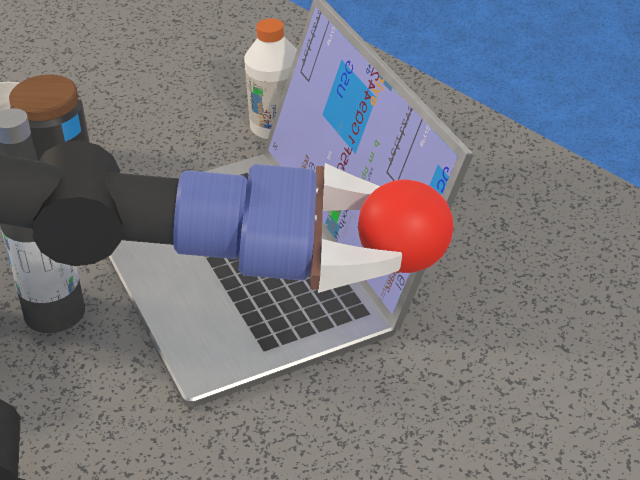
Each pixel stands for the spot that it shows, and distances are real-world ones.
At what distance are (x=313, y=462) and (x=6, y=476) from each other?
10.71 inches

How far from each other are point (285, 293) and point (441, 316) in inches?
6.04

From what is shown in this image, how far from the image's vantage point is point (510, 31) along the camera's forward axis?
304.2 centimetres

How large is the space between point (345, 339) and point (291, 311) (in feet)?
0.213

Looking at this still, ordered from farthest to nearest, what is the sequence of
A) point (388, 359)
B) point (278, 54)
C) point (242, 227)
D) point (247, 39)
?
point (247, 39)
point (278, 54)
point (388, 359)
point (242, 227)

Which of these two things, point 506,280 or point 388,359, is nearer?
point 388,359

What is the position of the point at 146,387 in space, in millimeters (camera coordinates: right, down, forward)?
(-160, 136, 1174)

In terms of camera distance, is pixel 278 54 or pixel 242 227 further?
pixel 278 54

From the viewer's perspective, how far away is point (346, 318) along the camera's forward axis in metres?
1.216

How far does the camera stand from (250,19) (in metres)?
1.679

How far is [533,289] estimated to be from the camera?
1.257 meters

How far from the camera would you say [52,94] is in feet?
4.500

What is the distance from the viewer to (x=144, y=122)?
1.504 metres

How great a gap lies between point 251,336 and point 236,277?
0.284 ft

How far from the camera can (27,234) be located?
3.787 ft

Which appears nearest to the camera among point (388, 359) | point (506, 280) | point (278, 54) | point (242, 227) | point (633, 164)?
point (242, 227)

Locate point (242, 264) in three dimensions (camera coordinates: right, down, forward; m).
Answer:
(-0.052, 0.016, 0.858)

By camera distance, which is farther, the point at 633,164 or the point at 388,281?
the point at 633,164

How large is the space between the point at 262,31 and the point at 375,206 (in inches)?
22.45

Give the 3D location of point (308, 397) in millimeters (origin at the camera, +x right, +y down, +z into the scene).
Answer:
(-10, 143, 1157)

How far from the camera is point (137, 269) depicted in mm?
1283

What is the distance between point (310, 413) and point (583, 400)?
24.5 centimetres

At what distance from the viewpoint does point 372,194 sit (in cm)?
88.8
